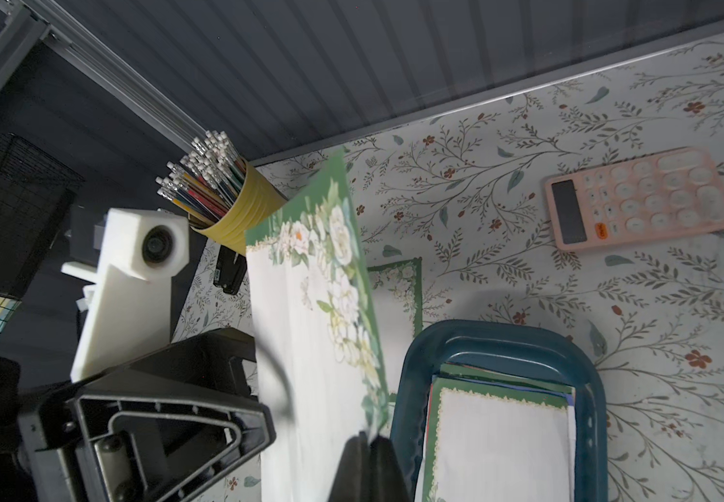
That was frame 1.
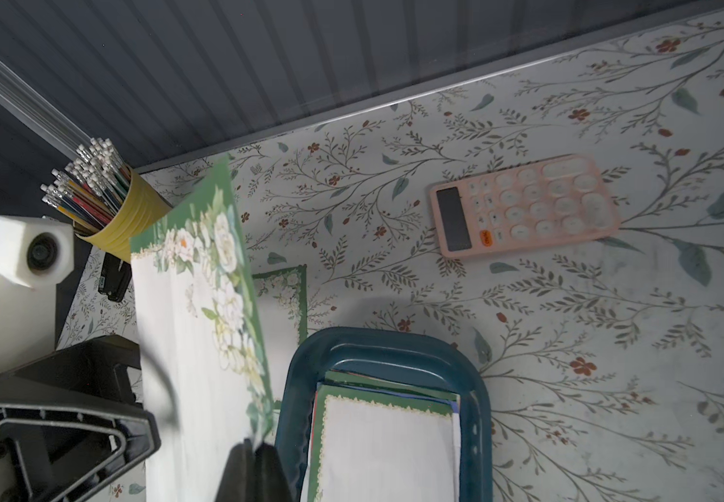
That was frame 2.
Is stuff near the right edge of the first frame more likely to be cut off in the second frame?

No.

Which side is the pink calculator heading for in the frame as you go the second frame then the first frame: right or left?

Right.

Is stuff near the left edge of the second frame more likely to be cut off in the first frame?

No.

